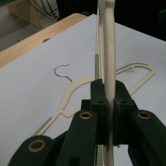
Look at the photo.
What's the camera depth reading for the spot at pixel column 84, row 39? 53.4 cm
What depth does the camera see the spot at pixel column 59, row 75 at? 41.9 cm
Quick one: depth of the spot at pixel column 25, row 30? 169.5 cm
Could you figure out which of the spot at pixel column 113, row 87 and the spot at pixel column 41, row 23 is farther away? the spot at pixel column 41, row 23
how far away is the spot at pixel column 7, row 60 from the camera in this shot 49.2 cm
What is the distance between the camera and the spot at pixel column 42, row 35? 58.2 cm
